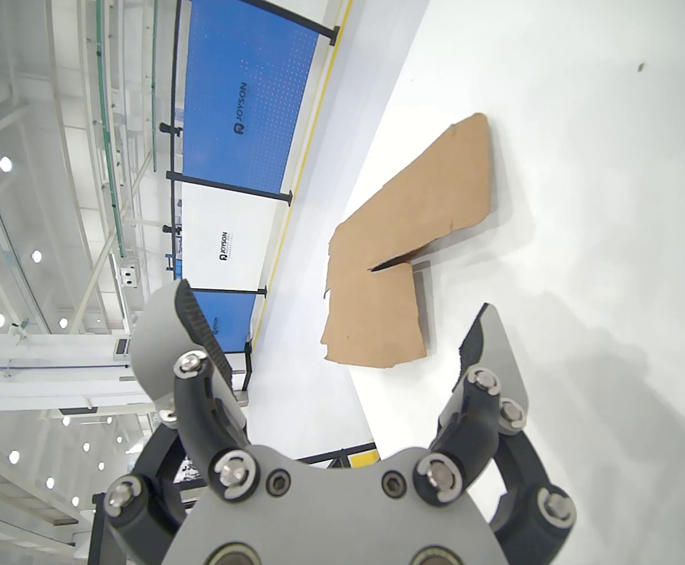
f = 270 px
Prompt: Estimate the camera's range to the spot at x=385, y=167.
Response: 249 mm

Prompt: Is the spot at x=428, y=197 more in the foreground than the spot at x=173, y=465? Return a boolean.
Response: False

Prompt: Okay, the spot at x=410, y=463 versus the spot at x=126, y=75: which one's closer to the camera?
Response: The spot at x=410, y=463

